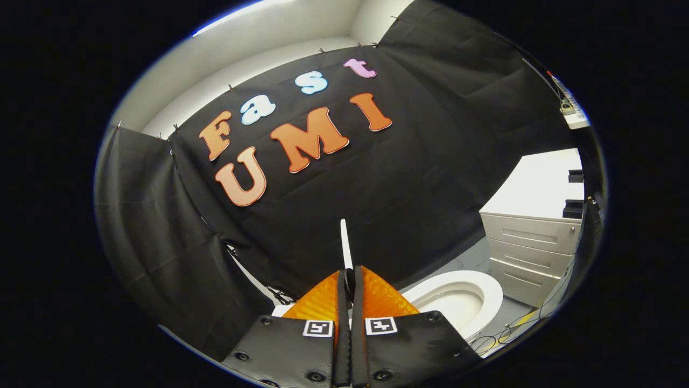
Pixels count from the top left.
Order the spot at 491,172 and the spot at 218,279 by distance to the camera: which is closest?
The spot at 218,279.
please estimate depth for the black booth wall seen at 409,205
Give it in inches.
Approximately 40.7 inches.
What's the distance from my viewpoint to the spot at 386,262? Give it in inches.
Approximately 42.2 inches.
